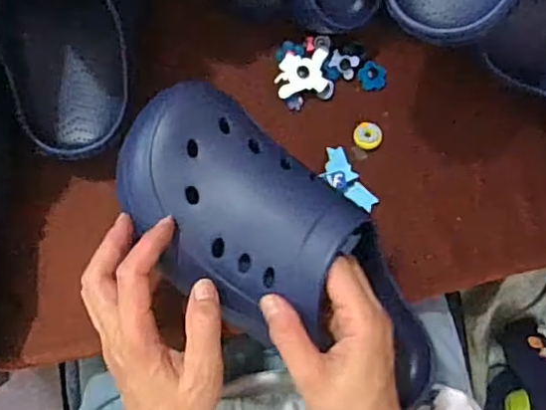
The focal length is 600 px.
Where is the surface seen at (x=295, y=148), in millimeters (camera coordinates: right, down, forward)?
(20, -49, 520)

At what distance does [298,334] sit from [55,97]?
0.271 m

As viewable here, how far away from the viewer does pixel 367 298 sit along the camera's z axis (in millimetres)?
377

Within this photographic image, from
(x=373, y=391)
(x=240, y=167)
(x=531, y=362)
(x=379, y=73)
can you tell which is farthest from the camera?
(x=531, y=362)

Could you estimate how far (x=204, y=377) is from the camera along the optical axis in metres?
0.355

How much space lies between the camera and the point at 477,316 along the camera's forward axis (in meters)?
1.012

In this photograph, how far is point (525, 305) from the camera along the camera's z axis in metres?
1.055

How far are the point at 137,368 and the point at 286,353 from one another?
0.294ft

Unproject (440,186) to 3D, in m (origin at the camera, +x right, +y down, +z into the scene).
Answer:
(0.150, -0.017, 0.532)

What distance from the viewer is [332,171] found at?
1.693ft

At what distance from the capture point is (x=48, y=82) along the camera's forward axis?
0.476 metres

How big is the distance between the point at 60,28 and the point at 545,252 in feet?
1.492

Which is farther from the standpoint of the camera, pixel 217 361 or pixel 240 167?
pixel 240 167

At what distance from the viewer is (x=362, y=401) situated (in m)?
0.353

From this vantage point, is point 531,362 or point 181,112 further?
point 531,362

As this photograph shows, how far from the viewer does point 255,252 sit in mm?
387

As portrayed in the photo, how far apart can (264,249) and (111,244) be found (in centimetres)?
9.8

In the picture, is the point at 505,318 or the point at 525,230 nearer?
the point at 525,230

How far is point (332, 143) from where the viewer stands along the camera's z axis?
52.5cm

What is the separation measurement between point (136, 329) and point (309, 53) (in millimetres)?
291

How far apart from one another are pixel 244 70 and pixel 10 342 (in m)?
0.292

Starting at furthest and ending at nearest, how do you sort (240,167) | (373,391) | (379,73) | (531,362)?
(531,362) > (379,73) > (240,167) > (373,391)

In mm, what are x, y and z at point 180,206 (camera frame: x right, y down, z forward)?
(-60, 1, 395)
